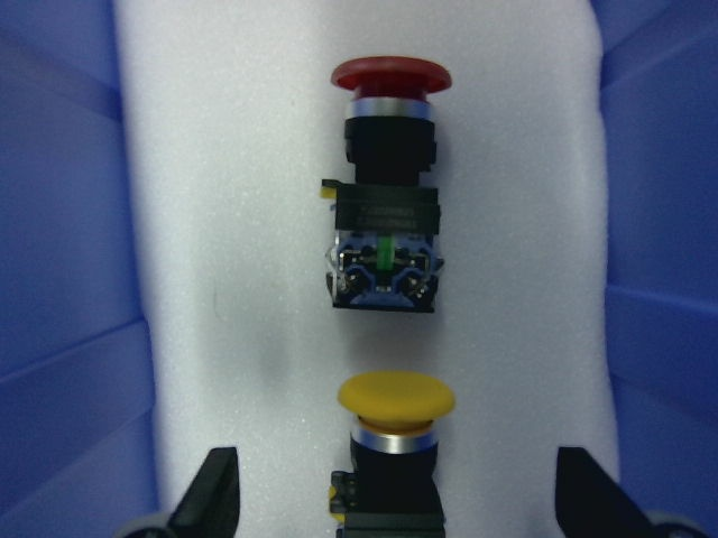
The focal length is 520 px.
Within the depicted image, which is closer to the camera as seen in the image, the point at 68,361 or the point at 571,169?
the point at 68,361

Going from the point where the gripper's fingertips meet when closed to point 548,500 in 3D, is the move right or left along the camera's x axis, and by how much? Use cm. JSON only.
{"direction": "right", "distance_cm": 5.8}

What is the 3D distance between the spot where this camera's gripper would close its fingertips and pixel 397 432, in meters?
0.009

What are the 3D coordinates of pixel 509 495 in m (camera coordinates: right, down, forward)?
(0.056, 0.085, 0.196)

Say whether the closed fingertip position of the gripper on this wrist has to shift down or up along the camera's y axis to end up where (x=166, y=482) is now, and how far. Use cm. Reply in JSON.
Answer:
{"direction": "down", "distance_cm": 2.1}

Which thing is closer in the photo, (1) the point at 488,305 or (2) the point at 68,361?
(2) the point at 68,361

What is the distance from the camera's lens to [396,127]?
0.16 m

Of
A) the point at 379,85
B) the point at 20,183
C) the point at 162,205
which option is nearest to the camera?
the point at 20,183

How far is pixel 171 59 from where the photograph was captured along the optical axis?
18.5 centimetres

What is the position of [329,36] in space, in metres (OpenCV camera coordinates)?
(-0.012, -0.084, 0.185)

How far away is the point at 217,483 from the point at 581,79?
176 millimetres

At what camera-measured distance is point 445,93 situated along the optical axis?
0.19m

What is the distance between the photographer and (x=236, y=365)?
192 mm

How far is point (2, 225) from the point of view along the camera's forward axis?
0.12 meters

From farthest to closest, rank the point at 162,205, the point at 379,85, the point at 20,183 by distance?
1. the point at 162,205
2. the point at 379,85
3. the point at 20,183

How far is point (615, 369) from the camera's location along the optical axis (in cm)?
18.8

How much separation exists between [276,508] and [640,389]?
0.14 metres

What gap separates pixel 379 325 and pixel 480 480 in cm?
7.0

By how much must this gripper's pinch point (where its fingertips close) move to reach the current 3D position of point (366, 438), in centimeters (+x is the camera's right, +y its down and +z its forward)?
(-1.1, -0.3, 0.7)

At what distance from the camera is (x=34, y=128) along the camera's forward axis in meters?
0.14

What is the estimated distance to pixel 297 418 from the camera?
0.19 m

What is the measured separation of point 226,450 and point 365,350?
2.64 inches

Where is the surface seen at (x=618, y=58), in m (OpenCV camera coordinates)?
(0.086, -0.072, 0.175)

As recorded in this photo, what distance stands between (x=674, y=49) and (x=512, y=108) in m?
0.05

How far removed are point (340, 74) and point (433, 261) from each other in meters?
0.06

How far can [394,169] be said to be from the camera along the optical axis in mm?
161
